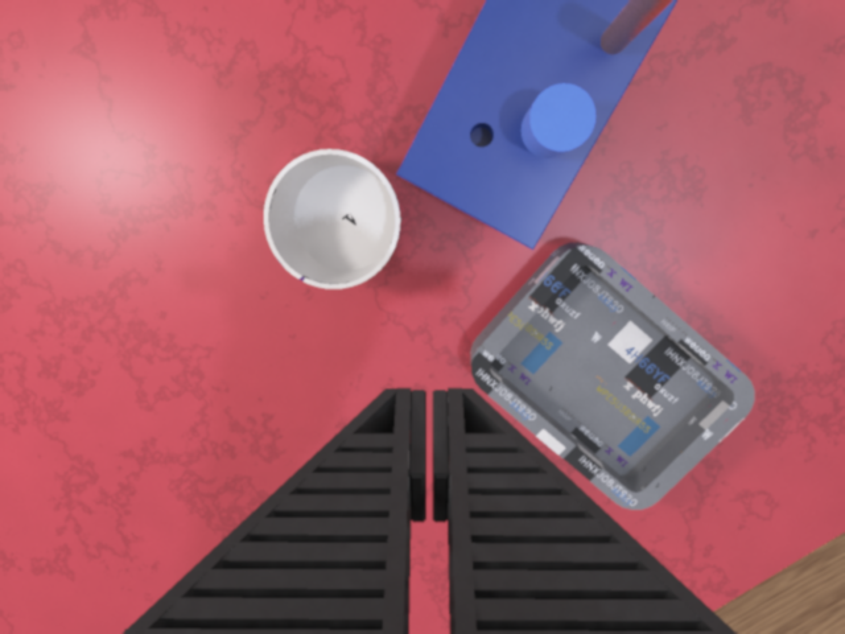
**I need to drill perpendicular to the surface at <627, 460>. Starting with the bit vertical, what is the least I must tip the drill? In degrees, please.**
0 deg

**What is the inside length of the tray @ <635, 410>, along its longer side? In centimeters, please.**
8.9 cm

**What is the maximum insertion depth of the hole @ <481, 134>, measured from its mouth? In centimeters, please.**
1.4 cm

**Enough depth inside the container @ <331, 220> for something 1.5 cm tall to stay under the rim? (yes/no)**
yes

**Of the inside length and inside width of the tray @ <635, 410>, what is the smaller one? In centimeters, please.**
6.2 cm

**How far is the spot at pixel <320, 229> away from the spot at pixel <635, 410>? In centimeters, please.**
16.6 cm

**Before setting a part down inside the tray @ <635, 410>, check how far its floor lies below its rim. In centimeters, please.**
1.5 cm

